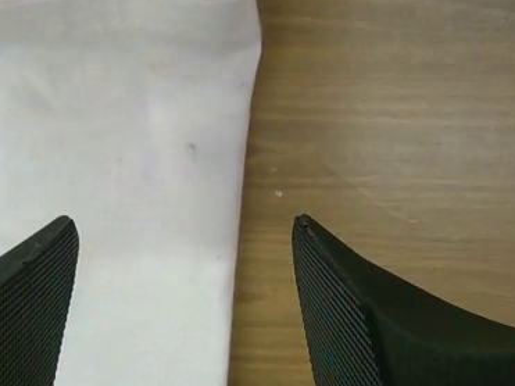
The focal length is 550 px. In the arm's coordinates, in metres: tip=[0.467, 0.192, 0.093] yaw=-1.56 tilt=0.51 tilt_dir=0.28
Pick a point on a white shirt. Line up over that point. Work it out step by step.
White shirt: pixel (35, 97)
Going straight down, the gripper lands at: (213, 143)
Offset right in the image ≈ -0.069 m
Offset up in the image ≈ 0.018 m
Image right, in the arm's axes = (cos(yaw), sin(yaw)) = (cos(-1.56), sin(-1.56)) = (0.011, -1.000)
Image up, in the arm's axes = (-sin(yaw), cos(yaw)) = (1.000, 0.011)
Move = offset right × image right + offset up × image up = -0.069 × (0.011, -1.000) + 0.018 × (1.000, 0.011) = (0.017, 0.069) m
Target = tip + move = (0.467, 0.192) + (0.017, 0.069) = (0.484, 0.261) m
Length of the move = √(0.017² + 0.069²) = 0.071 m
Lined up already (within 0.02 m)? 0.071 ≥ 0.02, so no
